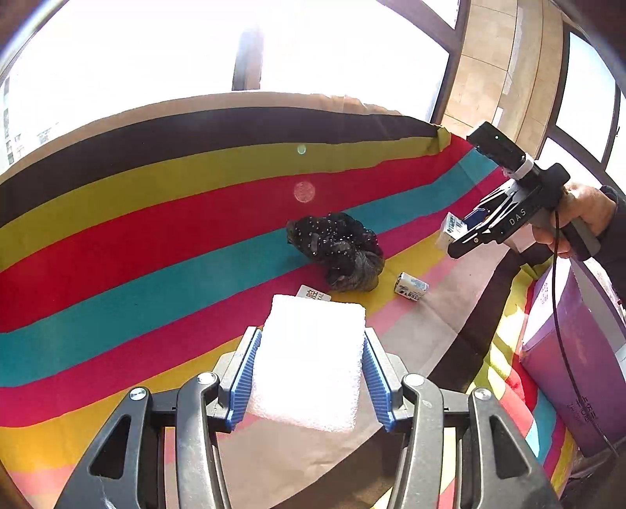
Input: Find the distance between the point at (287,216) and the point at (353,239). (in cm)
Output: 9.4 centimetres
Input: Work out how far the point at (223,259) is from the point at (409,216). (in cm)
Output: 30.4 centimetres
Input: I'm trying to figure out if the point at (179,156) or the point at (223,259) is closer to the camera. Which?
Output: the point at (179,156)
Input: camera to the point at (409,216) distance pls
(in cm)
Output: 38.0 centimetres
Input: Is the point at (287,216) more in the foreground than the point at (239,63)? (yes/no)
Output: yes
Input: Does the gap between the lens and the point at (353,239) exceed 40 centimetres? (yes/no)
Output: no
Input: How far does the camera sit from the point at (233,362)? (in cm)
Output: 9.0 centimetres
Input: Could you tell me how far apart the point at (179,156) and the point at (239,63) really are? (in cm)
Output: 34.7 centimetres
